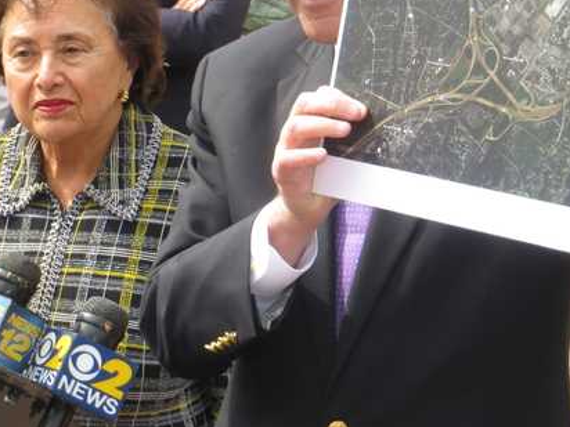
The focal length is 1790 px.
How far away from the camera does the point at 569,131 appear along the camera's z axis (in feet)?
7.08

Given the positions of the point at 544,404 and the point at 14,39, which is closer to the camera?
the point at 544,404

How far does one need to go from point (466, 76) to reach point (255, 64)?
0.57 metres

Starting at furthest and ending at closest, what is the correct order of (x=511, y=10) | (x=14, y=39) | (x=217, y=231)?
(x=14, y=39) > (x=217, y=231) > (x=511, y=10)

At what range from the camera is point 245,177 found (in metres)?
2.63

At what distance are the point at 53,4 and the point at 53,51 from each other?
106mm

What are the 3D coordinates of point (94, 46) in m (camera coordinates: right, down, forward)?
(-0.38, -0.33, 3.55)

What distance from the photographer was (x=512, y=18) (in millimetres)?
2192

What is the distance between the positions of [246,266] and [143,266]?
1069mm

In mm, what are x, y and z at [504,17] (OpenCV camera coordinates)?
(270, -242, 2196)

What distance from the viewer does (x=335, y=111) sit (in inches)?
86.7

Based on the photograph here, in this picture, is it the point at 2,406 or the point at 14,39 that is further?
the point at 14,39

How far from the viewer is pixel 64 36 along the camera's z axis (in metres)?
3.53

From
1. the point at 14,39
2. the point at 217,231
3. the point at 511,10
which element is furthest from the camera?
the point at 14,39

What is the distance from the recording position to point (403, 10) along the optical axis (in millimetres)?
2233

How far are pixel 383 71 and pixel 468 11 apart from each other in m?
0.13

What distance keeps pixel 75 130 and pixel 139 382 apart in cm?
51

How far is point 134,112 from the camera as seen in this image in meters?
3.71

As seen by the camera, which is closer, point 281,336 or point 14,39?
point 281,336

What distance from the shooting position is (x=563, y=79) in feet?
7.12

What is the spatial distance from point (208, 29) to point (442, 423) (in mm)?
3909

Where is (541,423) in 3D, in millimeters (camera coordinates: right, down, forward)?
(357, 292, 2495)

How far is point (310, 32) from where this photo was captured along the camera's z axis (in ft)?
8.05
